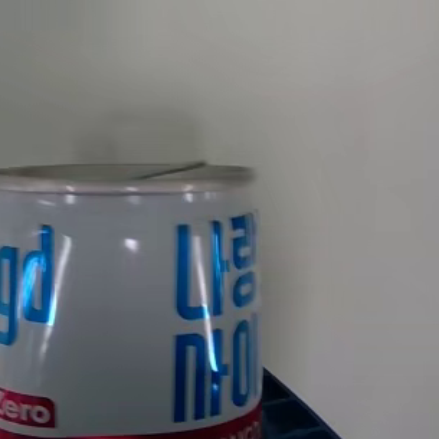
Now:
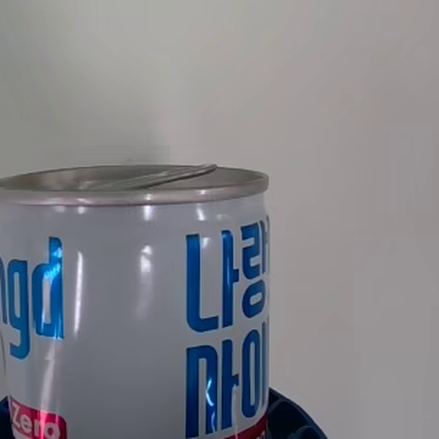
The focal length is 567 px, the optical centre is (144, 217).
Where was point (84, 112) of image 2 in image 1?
[79, 30]
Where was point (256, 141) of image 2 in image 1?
[281, 127]
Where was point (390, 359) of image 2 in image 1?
[350, 414]
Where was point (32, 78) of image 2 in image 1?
out of view
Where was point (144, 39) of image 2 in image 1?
out of view
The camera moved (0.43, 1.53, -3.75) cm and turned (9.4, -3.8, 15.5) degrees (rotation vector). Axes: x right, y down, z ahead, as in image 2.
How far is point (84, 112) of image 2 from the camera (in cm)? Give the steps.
In image 1: (79, 30)
Lens distortion: small
With the camera's turn undone = (79, 30) rotated by (-9.4, 3.8, -15.5) degrees = (85, 146)
Shift in y = 146 - 112 = 34 px
Pixels from centre = 146 - 217 = -71 px
Depth = (focal length × move down - pixels from centre × move ahead) / shift = (567 × 1.53 - (-71) × (-3.75)) / 34 = (867.51 - 266.25) / 34 = 601.26 / 34 = 17.7 cm
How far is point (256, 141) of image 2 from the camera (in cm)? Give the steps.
In image 1: (281, 127)
Lens distortion: small
With the camera's turn undone = (281, 127) rotated by (-9.4, 3.8, -15.5) degrees = (302, 181)
Shift in x = 302 - 256 = 46 px
Pixels from centre = 302 - 144 = 158 px
Depth = (focal length × move right - pixels from centre × move ahead) / shift = (567 × 0.43 - 158 × (-3.75)) / 46 = (243.81 - (-592.5)) / 46 = 836.31 / 46 = 18.2 cm
